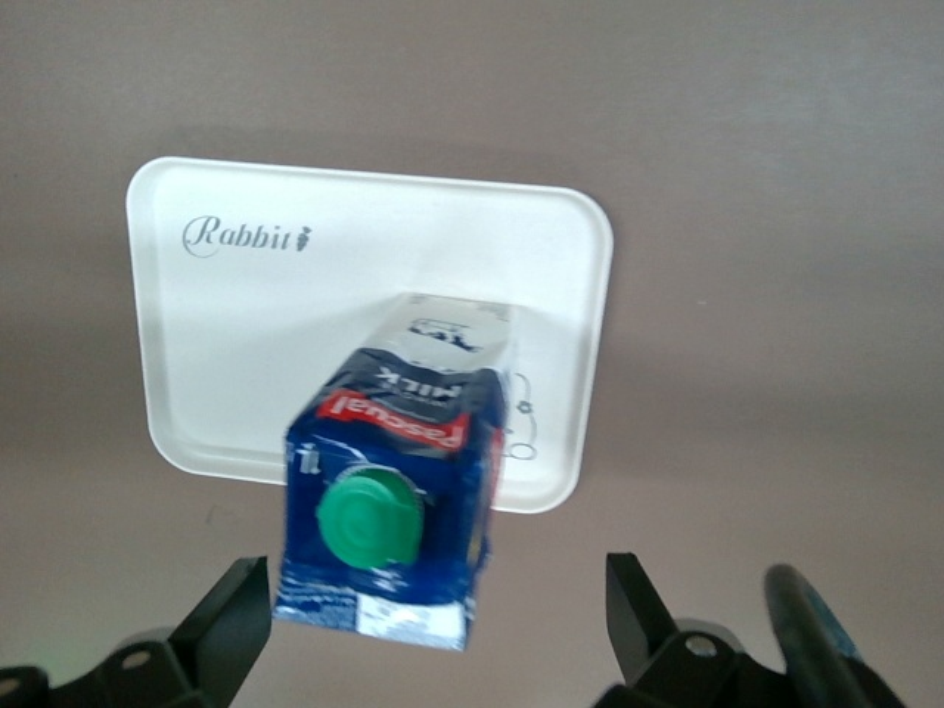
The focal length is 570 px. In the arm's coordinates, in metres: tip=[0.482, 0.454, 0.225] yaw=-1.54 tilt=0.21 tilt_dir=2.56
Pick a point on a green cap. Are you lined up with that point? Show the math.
Green cap: at (372, 509)
Going straight down, the gripper lands at: (450, 518)
Offset right in the picture ≈ -0.024 m
Offset up in the picture ≈ 0.007 m
Picture right, in the arm's axes = (cos(yaw), sin(yaw)) = (cos(-1.54), sin(-1.54)) = (0.031, -1.000)
Picture up, in the arm's axes = (-sin(yaw), cos(yaw)) = (1.000, 0.031)
Move = offset right × picture right + offset up × picture up = -0.024 × (0.031, -1.000) + 0.007 × (1.000, 0.031) = (0.006, 0.024) m
Goal = tip + move = (0.482, 0.454) + (0.006, 0.024) = (0.488, 0.478) m
Distance to move = √(0.006² + 0.024²) = 0.025 m
Lined up (within 0.02 m)? 0.025 ≥ 0.02, so no
